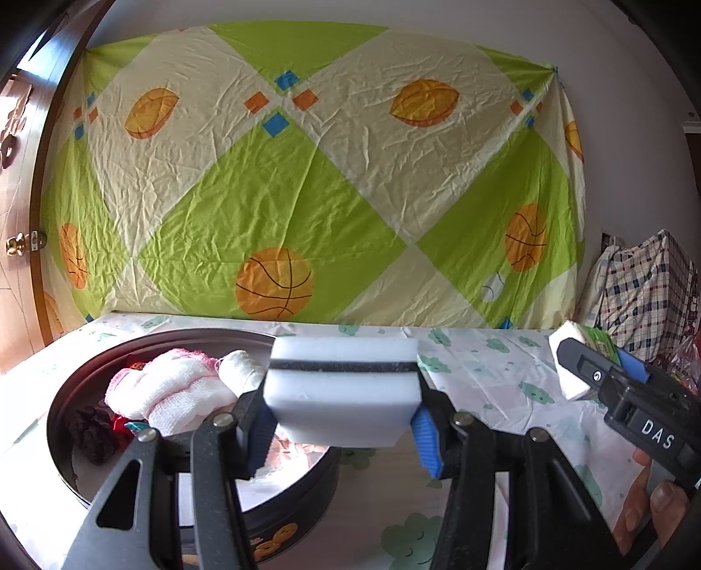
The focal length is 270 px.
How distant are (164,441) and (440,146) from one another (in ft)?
1.779

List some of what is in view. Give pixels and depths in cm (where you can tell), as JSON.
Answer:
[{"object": "rolled white cloth", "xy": [241, 373], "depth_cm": 18.7}, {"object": "bunched pink-and-white cloth", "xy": [169, 393], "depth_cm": 15.4}, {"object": "checked bag", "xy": [644, 290]}, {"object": "white sponge", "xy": [344, 390], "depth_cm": 8.4}, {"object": "round dark tin", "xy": [302, 496], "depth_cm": 11.6}]

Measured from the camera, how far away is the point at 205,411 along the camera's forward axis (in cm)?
16.1

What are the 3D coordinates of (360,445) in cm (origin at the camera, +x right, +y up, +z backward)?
(0.9, -7.0, -11.5)

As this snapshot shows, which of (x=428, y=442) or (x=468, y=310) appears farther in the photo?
(x=468, y=310)

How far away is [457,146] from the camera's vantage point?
420 millimetres

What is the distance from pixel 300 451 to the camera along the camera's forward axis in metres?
0.160

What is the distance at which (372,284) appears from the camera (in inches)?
19.76

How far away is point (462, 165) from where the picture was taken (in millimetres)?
433

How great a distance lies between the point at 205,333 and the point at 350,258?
0.277m

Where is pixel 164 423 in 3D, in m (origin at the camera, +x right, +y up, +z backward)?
(-0.115, -0.080, -0.131)

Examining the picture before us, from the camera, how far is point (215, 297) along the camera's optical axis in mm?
473

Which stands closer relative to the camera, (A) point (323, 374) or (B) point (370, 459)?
(A) point (323, 374)

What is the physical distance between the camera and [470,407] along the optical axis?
27.3 cm

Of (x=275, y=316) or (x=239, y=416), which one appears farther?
(x=275, y=316)

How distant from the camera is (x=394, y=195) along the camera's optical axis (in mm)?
441

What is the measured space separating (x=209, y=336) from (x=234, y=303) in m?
0.192

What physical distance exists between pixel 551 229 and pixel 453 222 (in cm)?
28.5
